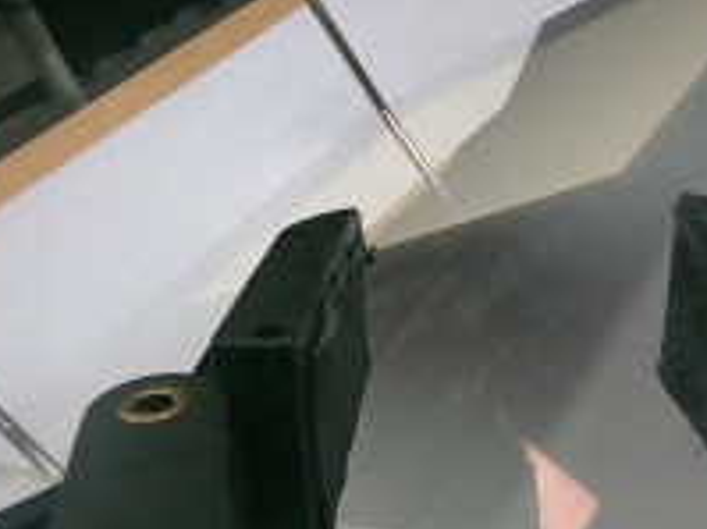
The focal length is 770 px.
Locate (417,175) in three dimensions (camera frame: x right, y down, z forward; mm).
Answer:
(30, -40, 349)

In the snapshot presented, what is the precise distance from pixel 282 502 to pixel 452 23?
44.1cm

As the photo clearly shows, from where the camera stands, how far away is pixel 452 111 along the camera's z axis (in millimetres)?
385

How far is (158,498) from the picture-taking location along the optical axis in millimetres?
68

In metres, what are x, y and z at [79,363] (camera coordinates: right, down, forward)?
(-0.102, 0.039, 0.311)

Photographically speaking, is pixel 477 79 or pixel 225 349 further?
pixel 477 79

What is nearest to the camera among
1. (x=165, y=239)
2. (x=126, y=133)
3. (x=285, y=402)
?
(x=285, y=402)

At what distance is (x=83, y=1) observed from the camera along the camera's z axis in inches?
93.08

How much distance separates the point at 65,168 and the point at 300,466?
405 millimetres

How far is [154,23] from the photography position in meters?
2.541

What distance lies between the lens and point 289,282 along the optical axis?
9.9 centimetres

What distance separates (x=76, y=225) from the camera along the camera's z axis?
399 millimetres

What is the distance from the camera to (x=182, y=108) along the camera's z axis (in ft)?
1.570

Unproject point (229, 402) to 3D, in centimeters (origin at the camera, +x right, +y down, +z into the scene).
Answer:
(-1.3, 1.5, 8.5)

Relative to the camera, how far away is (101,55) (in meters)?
2.448

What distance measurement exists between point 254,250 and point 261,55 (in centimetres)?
22.2

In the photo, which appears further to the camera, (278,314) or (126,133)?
(126,133)

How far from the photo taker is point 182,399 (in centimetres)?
8.2

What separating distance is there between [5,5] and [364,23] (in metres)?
1.500

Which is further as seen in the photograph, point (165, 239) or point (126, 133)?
point (126, 133)

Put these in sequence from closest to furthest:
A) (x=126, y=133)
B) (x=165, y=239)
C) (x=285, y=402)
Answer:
1. (x=285, y=402)
2. (x=165, y=239)
3. (x=126, y=133)

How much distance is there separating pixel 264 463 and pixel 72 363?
0.811 feet

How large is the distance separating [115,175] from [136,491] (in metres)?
0.381
